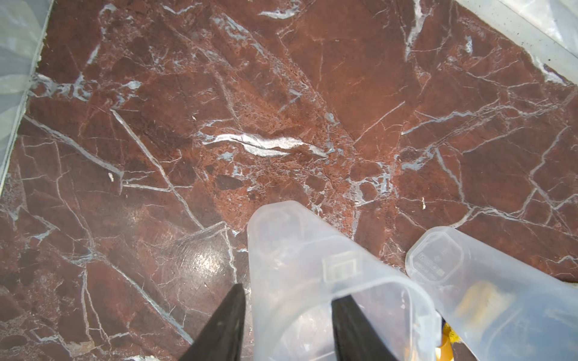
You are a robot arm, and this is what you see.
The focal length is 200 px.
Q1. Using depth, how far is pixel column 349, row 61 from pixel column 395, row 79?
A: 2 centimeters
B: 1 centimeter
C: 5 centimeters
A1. C

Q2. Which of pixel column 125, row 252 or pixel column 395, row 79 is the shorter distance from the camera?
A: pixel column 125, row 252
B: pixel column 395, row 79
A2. B

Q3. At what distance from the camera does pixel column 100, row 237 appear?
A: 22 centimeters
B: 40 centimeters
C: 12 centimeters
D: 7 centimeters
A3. A

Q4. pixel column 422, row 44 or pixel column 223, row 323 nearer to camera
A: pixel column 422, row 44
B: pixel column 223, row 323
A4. B

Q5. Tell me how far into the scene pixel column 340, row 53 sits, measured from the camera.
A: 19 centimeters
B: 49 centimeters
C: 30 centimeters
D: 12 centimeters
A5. A

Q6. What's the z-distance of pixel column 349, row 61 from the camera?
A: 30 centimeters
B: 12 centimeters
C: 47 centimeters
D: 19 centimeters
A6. D

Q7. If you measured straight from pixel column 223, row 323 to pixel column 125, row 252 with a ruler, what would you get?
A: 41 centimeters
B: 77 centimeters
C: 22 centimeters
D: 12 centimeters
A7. C

